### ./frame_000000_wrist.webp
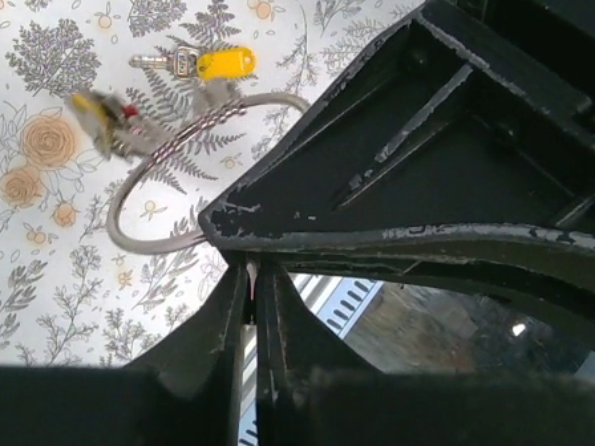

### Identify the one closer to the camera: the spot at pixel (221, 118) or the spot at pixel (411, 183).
The spot at pixel (411, 183).

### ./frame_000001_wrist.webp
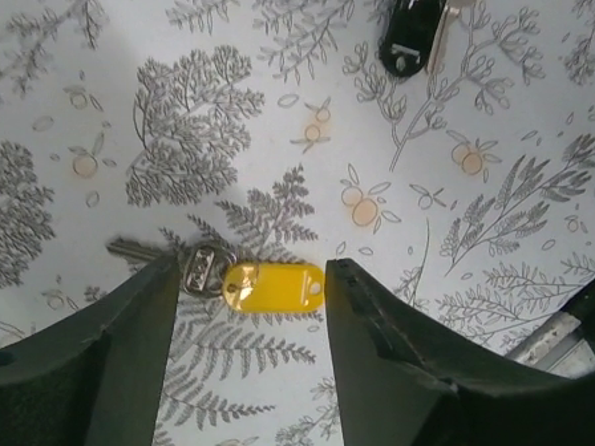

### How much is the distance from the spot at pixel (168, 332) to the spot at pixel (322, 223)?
109mm.

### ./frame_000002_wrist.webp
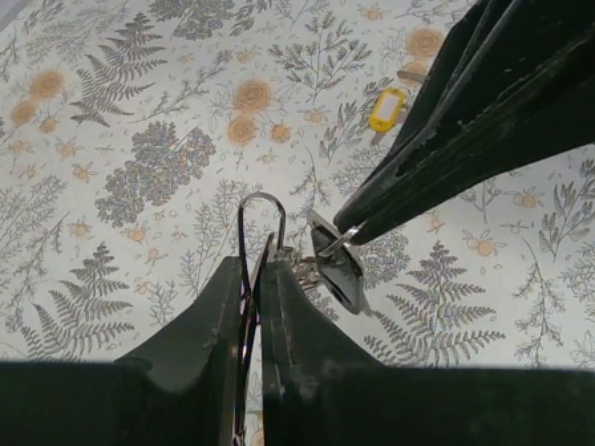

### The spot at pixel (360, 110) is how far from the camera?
497mm.

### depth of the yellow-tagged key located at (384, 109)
490mm.

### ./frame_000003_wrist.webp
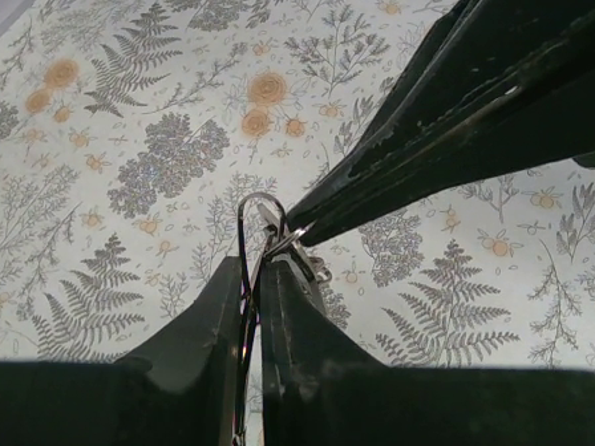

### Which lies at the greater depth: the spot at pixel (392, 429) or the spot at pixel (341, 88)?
The spot at pixel (341, 88).

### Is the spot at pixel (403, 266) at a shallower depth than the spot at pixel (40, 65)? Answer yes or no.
Yes.

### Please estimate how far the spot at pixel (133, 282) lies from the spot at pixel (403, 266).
232mm.

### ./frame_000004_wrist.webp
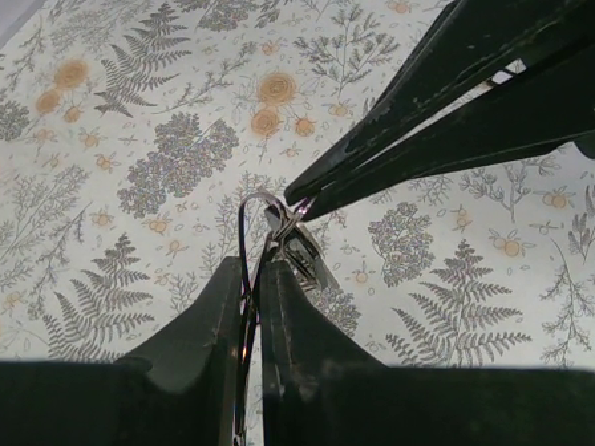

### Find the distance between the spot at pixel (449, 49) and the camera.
102mm.

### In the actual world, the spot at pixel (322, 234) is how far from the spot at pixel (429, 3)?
274mm.

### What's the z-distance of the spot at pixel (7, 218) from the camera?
493mm.

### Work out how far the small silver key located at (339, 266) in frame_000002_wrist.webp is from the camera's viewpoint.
158mm.

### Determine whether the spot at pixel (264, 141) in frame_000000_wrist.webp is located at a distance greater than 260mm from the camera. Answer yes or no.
Yes.

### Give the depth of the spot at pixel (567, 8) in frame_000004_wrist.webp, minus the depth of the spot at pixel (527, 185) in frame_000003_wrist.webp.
-359mm.

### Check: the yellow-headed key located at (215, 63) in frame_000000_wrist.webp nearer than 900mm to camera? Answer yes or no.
Yes.

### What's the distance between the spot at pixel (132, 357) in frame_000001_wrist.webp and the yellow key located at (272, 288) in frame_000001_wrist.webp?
126mm.

